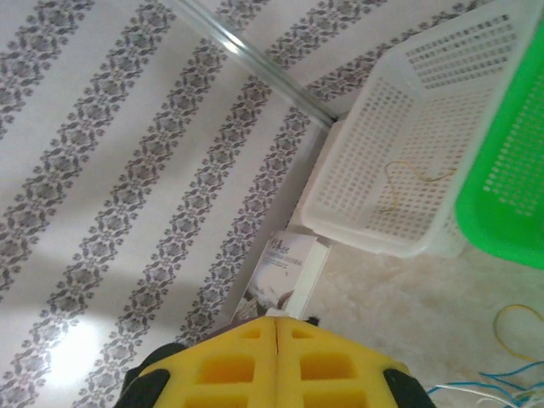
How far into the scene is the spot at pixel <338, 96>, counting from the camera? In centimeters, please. 81.5 cm.
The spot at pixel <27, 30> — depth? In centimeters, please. 60.4 cm.
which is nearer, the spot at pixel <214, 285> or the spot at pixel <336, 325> The spot at pixel <336, 325>.
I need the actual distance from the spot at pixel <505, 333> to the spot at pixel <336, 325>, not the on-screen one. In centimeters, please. 23.8 cm.
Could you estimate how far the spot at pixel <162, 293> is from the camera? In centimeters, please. 73.2 cm.
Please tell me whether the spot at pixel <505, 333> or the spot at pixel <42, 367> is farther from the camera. The spot at pixel <42, 367>.
